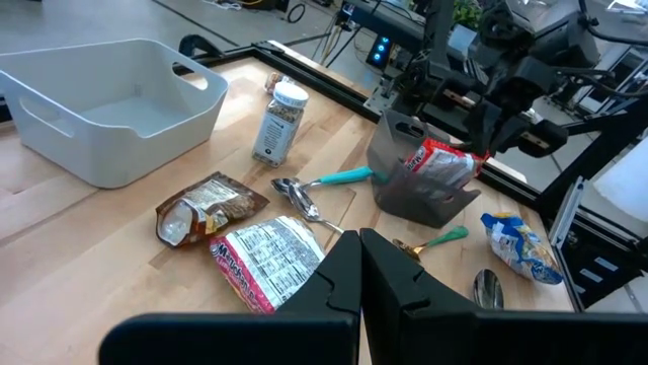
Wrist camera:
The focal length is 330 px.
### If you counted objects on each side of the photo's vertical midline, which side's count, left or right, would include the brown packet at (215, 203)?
left

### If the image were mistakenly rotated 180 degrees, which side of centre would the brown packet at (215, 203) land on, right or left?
right

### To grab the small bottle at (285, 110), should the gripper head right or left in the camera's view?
left

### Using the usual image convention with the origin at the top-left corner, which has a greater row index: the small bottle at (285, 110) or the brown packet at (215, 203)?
the brown packet

